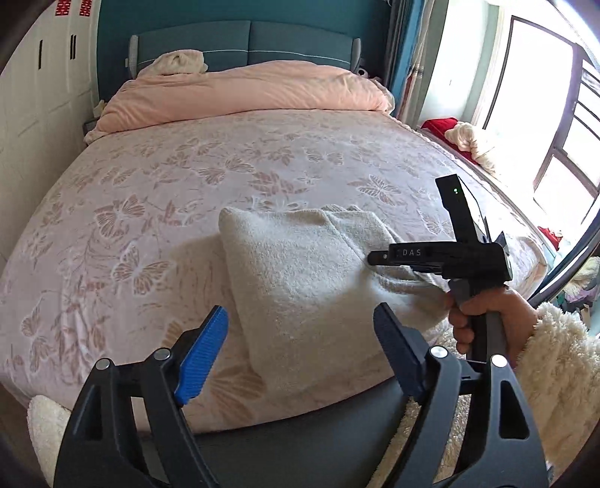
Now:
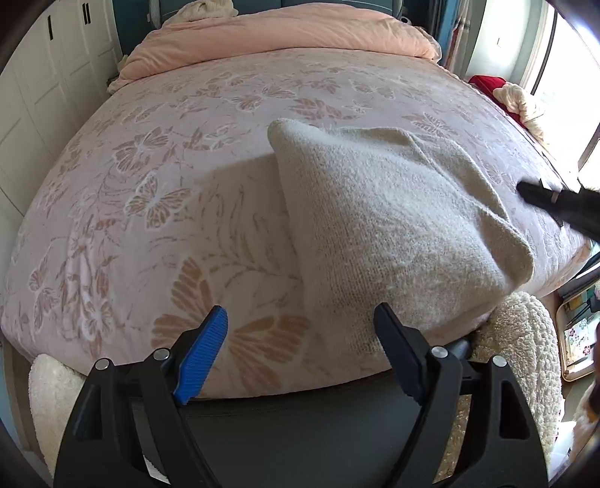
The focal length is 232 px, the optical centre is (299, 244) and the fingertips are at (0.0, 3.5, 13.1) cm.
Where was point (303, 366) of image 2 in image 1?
[268, 402]
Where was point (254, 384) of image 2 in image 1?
[232, 417]
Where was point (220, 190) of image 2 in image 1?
[193, 265]
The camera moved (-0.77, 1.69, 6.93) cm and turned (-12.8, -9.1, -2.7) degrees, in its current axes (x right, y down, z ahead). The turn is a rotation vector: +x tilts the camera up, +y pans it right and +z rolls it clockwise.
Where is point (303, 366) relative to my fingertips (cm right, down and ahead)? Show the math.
Match in image 1: (268, 402)
Lens distortion: too large to triangulate
Depth ~ 17.9 cm
Right of the camera ~ 0.4 cm
Down from the camera ~ 10.5 cm
From the fingertips = (right, down, depth) - fingertips = (0.4, 10.5, 17.9) - (0.0, 3.5, 13.1) = (0.4, 7.0, 4.8) cm
Between the fingers? no
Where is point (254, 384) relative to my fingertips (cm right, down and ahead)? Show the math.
Match in image 1: (232, 417)
Lens distortion: too large to triangulate
Depth ~ 17.4 cm
Right of the camera ~ -3.9 cm
Down from the camera ~ 12.3 cm
From the fingertips = (right, down, depth) - fingertips = (-3.9, 12.3, 17.4) - (0.0, 3.5, 13.1) = (-3.9, 8.8, 4.3) cm
Between the fingers? no
